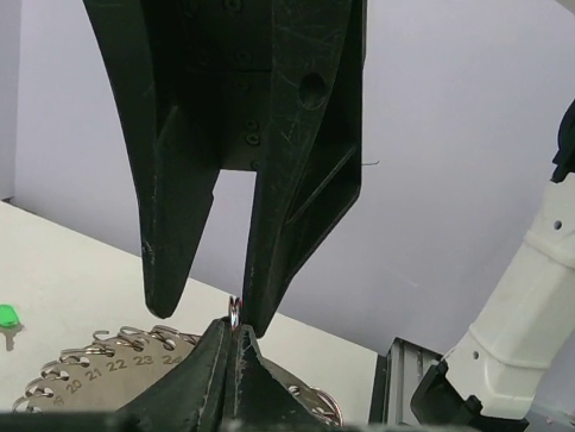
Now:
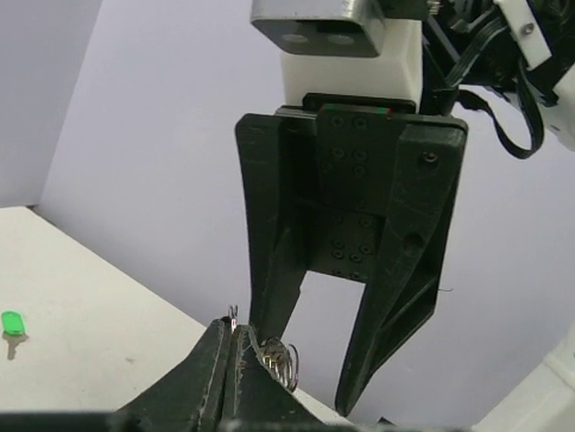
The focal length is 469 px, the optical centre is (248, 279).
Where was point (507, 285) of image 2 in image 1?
[500, 177]
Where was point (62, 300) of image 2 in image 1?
[53, 284]
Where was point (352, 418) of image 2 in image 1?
[367, 344]
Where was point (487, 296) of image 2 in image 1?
[481, 193]
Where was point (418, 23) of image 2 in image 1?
out of view
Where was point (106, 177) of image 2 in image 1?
[73, 153]
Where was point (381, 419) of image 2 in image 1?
[395, 340]
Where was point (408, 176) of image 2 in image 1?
moved
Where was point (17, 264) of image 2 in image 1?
[1, 258]
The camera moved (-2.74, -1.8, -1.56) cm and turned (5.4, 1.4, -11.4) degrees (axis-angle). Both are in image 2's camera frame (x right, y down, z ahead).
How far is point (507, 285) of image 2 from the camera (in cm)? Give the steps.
Same point in image 1: (500, 177)
Lens distortion: small
Without the rotation = (500, 177) rotated by (-5.4, -1.4, 11.4) degrees = (493, 272)
Shift in x = 493 - 507 = -14 px
Pixels from centre = 493 - 248 = 245 px
Depth = (focal length * move right - pixels from centre * move ahead) / shift = (469 * (-2.74) - 245 * (-1.56)) / (-14) = (-1285.06 - (-382.2)) / (-14) = -902.86 / (-14) = 64.5 cm
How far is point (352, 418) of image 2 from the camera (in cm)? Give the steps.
Same point in image 1: (367, 344)
Lens distortion: small
Without the rotation = (367, 344) rotated by (-5.4, -1.4, 11.4) degrees = (337, 411)
Shift in x = 337 - 352 = -15 px
Pixels from centre = 337 - 248 = 89 px
Depth = (focal length * move right - pixels from centre * move ahead) / shift = (469 * (-2.74) - 89 * (-1.56)) / (-15) = (-1285.06 - (-138.84)) / (-15) = -1146.22 / (-15) = 76.4 cm
